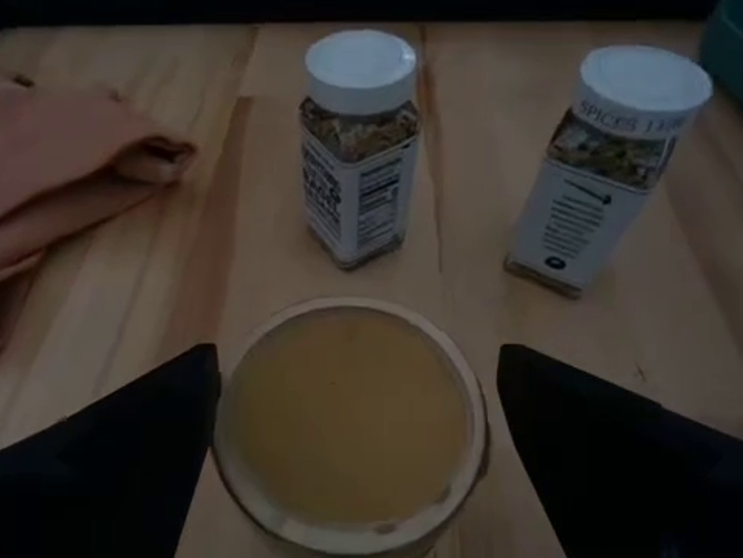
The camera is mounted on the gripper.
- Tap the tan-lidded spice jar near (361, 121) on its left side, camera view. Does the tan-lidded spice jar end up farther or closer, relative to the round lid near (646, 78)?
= closer
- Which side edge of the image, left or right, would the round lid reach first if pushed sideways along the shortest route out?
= right
